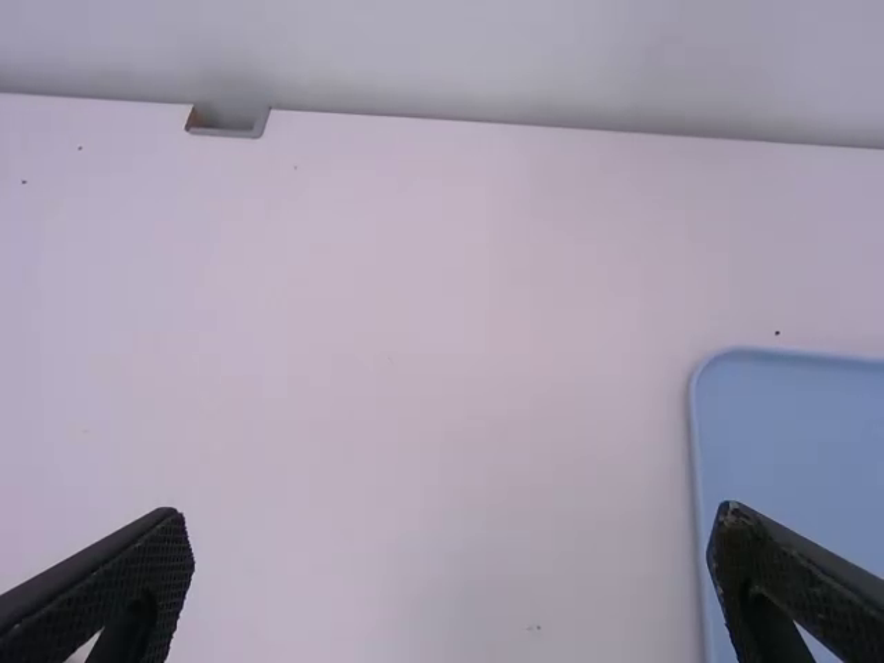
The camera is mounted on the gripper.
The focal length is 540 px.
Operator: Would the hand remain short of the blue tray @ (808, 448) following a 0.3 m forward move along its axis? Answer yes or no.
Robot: no
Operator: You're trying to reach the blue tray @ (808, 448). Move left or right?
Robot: right
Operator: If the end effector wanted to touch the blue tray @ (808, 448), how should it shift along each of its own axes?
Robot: right 0.214 m; down 0.124 m; forward 0.187 m
